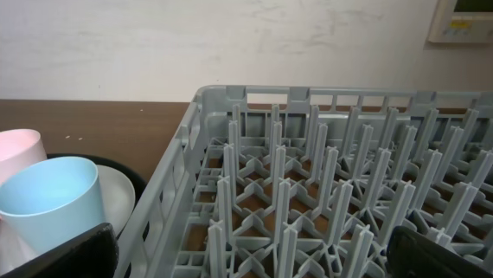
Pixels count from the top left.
Is a small rightward camera yaw a good way to centre the pink cup at (17,141)? -> no
If an object at the centre and the blue cup at (48,200) were listed from left to right, would the blue cup at (48,200) be listed before or after the centre object? -> before
